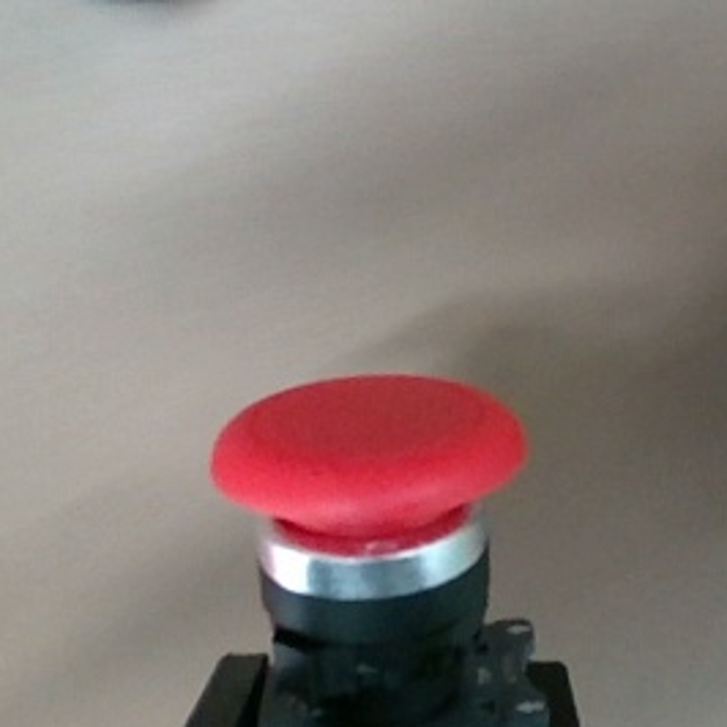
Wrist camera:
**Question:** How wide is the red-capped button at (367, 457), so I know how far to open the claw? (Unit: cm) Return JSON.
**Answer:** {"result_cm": 4.0}

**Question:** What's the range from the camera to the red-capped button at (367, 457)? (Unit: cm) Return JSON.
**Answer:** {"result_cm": 13.0}

